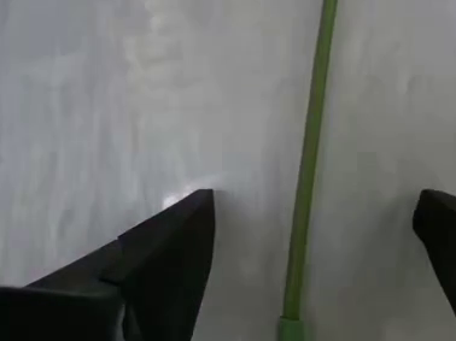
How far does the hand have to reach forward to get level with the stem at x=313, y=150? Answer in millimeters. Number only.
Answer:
6
